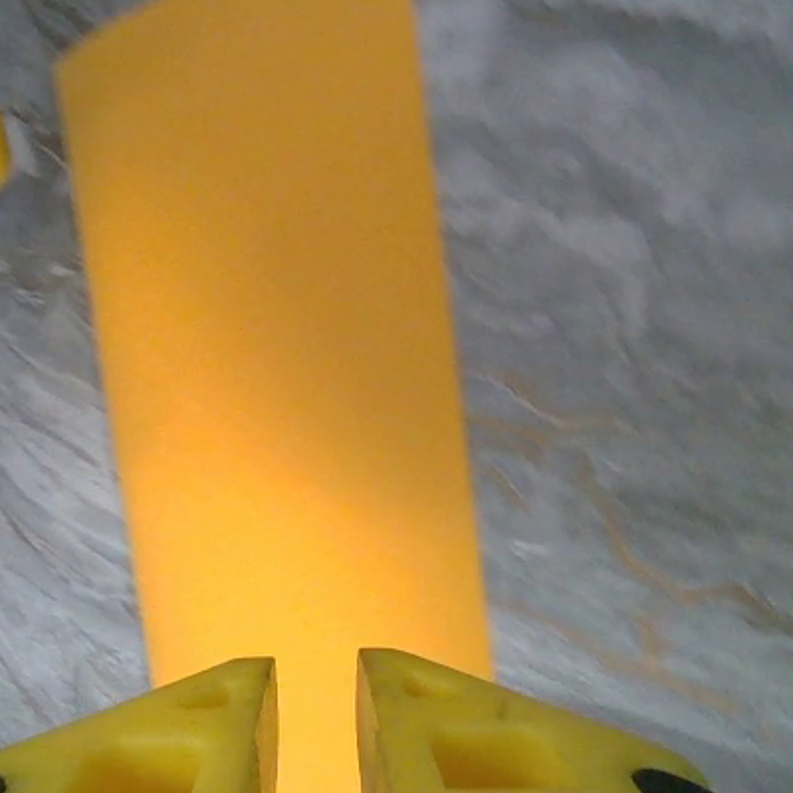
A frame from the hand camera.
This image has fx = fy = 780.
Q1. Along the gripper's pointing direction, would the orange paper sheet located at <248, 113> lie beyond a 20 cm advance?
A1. Nope

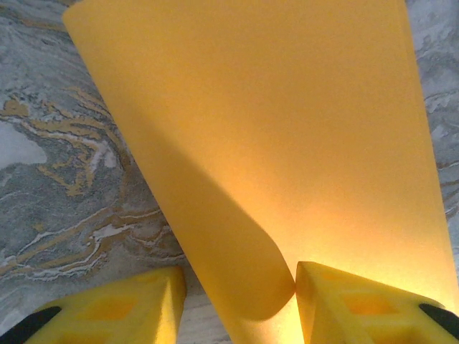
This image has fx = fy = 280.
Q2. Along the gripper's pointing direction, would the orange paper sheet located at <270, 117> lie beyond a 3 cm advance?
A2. Nope

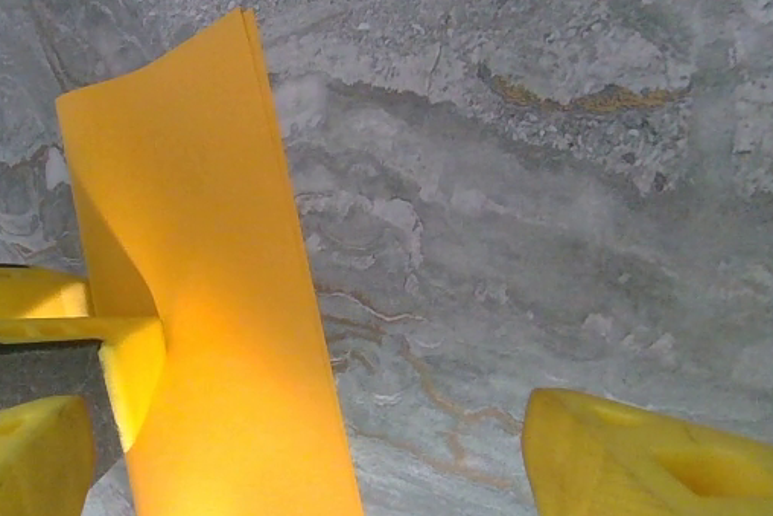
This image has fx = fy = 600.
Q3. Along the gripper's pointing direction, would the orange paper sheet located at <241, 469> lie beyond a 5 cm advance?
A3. Yep

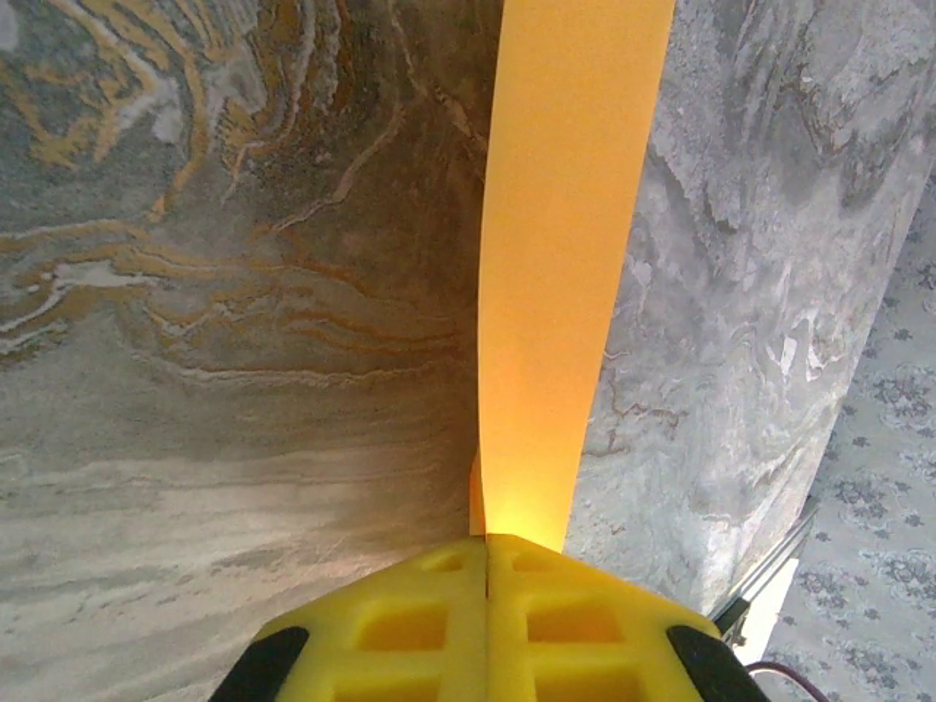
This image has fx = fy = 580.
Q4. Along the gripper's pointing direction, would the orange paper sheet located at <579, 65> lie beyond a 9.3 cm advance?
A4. Nope

